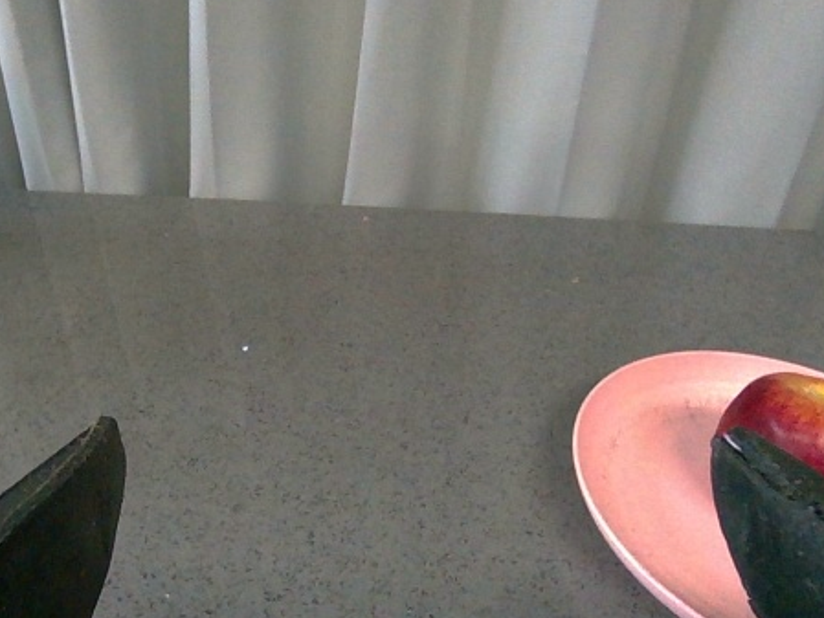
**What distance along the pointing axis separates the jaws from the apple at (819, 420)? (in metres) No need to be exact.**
0.20

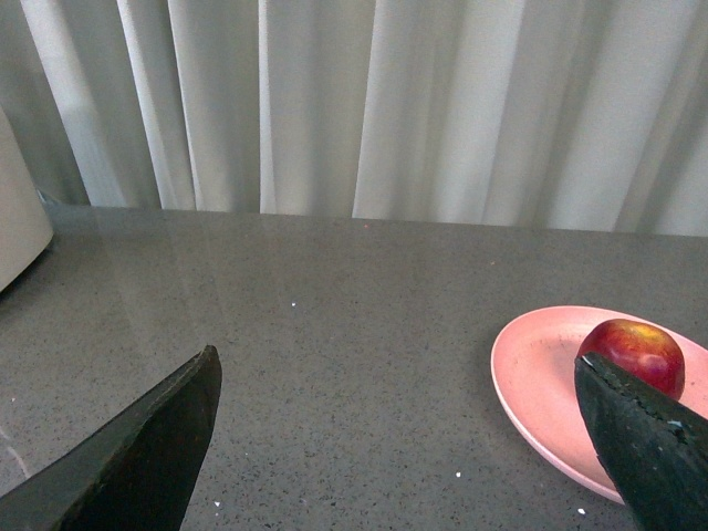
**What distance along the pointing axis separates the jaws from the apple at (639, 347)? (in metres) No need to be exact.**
0.20

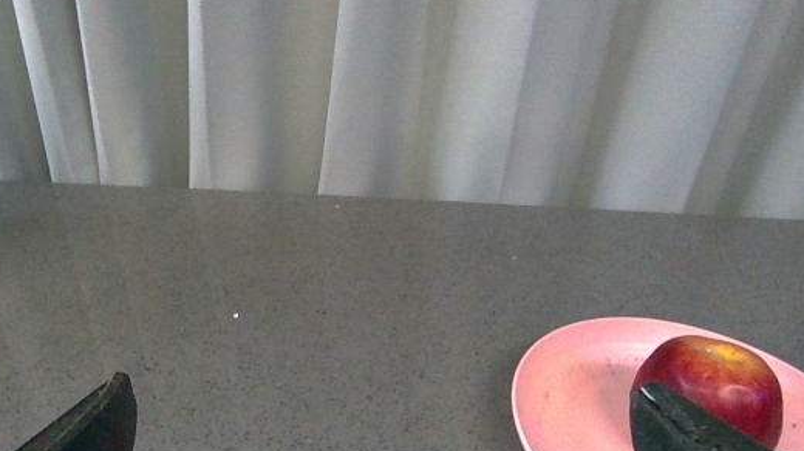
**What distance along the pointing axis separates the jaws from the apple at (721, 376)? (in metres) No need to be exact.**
0.20

